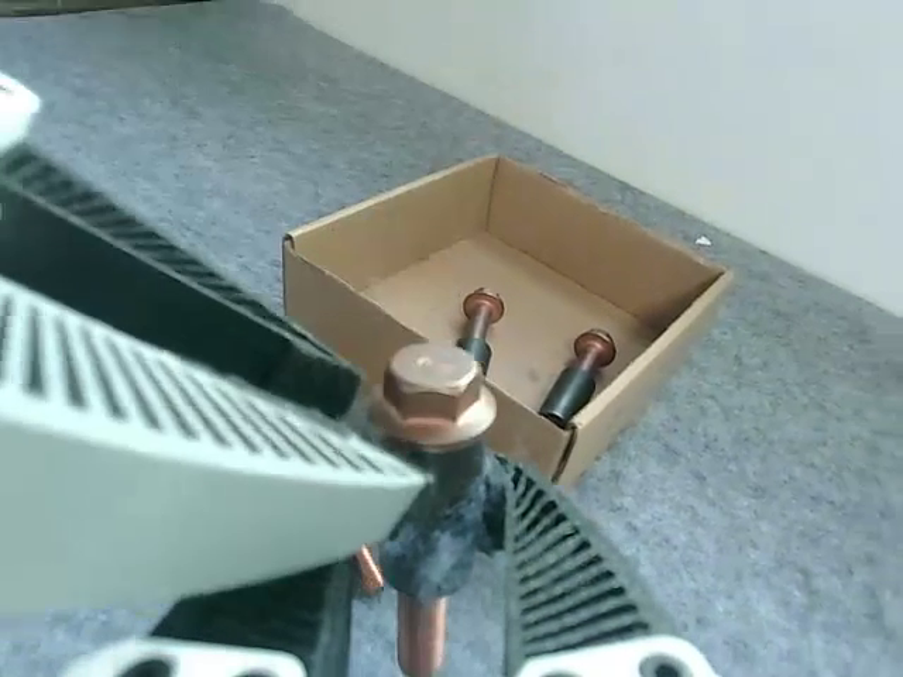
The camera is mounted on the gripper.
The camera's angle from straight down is 50°.
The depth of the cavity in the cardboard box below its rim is 4.8cm.
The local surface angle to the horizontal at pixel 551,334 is 1°.
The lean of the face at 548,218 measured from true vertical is 3°.
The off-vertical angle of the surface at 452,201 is 2°.
